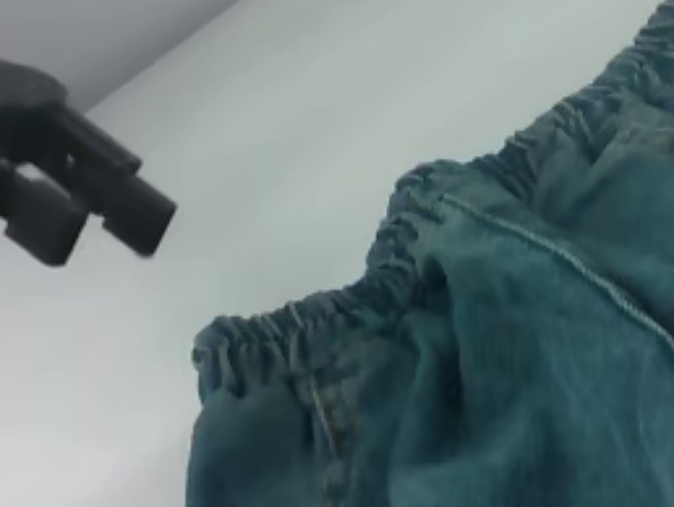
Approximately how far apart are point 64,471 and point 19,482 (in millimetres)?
22

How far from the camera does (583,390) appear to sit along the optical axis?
425 millimetres

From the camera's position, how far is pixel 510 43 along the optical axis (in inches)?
24.94

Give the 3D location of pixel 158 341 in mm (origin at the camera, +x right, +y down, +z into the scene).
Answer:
(-67, 33, 606)

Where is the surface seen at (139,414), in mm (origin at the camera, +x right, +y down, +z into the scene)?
(-70, 57, 569)

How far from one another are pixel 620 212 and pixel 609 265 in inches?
1.24

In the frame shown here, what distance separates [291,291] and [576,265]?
152mm

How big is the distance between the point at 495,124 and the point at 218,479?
7.38 inches

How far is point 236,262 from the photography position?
2.033ft

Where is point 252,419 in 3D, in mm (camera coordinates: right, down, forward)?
(-26, 51, 484)

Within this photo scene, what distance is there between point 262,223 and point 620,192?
19.0cm

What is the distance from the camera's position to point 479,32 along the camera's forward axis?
656 millimetres

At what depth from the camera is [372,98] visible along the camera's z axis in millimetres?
666

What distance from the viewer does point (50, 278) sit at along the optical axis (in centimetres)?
70.8

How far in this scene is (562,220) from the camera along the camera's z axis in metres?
0.490

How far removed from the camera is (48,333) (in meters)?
0.664

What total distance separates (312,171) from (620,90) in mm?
165

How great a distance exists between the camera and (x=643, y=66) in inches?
20.56
